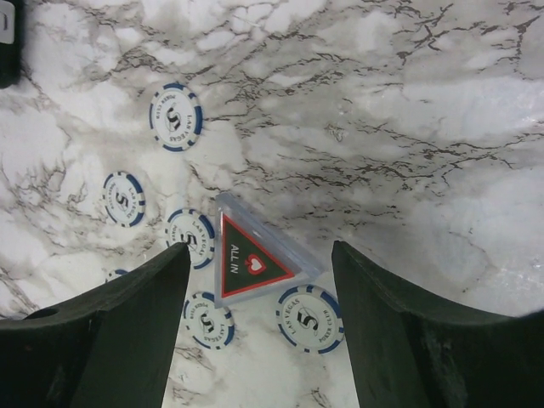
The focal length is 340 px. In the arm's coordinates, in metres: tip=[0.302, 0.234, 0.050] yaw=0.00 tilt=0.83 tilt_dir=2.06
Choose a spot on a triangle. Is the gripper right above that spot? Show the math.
Triangle: at (250, 267)
Spot straight below the gripper: (294, 231)
Gap right in the image ≈ -0.024 m
Gap up in the image ≈ -0.022 m
Image right, in the arm's axes = (cos(yaw), sin(yaw)) = (cos(0.00), sin(0.00)) = (1.000, 0.000)
Image up, in the arm's axes = (-sin(yaw), cos(yaw)) = (0.000, 1.000)
Move = gap right · image right + gap up · image up = -0.024 · (1.000, 0.000) + (-0.022) · (0.000, 1.000) = (-0.024, -0.022) m
Target = tip + move = (0.302, 0.234) + (-0.024, -0.022) = (0.278, 0.212) m
Distance to move = √((-0.024)² + (-0.022)²) = 0.033 m
Lined up (within 0.02 m)? 0.033 ≥ 0.02, so no
